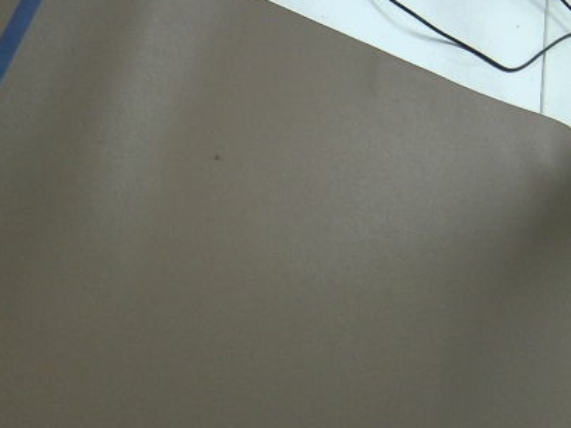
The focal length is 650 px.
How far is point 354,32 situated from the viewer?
0.558 meters

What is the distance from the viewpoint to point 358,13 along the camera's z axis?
56.8cm

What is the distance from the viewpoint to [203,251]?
1.087 ft

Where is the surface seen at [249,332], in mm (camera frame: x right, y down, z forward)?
(-18, 59, 324)

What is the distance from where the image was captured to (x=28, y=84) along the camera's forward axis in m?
0.330

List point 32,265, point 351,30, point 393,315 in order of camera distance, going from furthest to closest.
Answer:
1. point 351,30
2. point 393,315
3. point 32,265

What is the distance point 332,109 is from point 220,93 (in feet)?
0.227

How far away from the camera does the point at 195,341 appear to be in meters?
0.313

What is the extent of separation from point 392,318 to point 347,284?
31 millimetres

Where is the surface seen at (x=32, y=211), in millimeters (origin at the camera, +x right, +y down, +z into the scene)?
(-120, -1, 308)

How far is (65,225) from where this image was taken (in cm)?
31.1

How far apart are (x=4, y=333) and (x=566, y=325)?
311 mm

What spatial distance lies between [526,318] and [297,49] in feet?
0.692

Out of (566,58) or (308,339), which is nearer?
(308,339)

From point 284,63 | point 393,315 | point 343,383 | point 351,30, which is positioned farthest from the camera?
point 351,30

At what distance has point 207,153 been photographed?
35.1 cm

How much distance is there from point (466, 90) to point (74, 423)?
1.025 ft

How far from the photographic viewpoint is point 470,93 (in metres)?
0.434

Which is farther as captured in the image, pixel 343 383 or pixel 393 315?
pixel 393 315

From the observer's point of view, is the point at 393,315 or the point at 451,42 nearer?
the point at 393,315

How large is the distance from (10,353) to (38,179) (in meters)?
0.083

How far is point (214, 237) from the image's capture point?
0.336 meters

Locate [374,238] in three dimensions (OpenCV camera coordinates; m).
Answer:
(0.050, 0.014, 0.369)
